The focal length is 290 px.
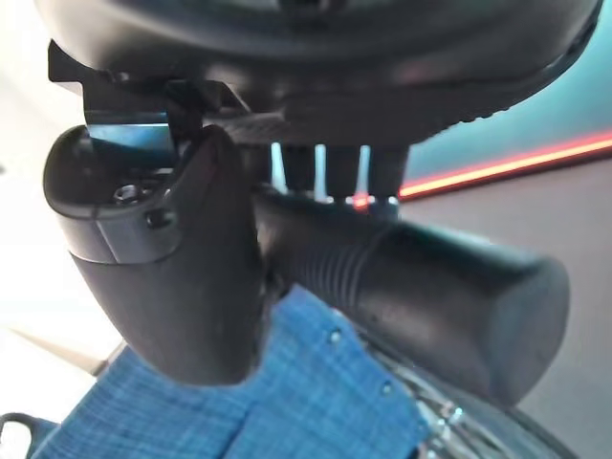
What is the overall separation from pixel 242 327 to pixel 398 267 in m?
0.046

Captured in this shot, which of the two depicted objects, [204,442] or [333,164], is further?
[204,442]

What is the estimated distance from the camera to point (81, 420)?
11.0cm

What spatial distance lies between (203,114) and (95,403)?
119 mm

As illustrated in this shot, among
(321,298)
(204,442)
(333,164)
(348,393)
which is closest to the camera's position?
(321,298)

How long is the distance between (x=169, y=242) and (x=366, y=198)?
0.263ft

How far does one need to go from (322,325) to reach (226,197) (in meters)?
0.152

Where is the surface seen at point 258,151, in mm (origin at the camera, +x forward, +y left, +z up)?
(107, 17, 33)

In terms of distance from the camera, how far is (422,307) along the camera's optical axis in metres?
0.062

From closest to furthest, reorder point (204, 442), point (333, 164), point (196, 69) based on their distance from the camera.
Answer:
point (196, 69)
point (333, 164)
point (204, 442)

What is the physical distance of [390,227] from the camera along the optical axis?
0.076m

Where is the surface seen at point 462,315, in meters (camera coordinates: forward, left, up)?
(0.057, -0.032, -0.015)

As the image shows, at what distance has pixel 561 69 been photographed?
2.14 inches

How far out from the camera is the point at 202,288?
68 mm

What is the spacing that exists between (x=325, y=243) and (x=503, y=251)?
0.042 meters

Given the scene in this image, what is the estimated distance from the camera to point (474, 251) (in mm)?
65

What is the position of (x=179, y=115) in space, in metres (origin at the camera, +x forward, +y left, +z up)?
(0.058, 0.025, 0.025)

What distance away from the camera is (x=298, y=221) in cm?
8.9

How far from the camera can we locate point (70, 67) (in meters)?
0.054

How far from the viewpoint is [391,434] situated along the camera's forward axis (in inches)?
10.27

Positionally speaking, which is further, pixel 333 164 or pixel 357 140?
pixel 333 164

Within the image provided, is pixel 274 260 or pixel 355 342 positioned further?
pixel 355 342

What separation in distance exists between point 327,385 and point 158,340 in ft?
0.538
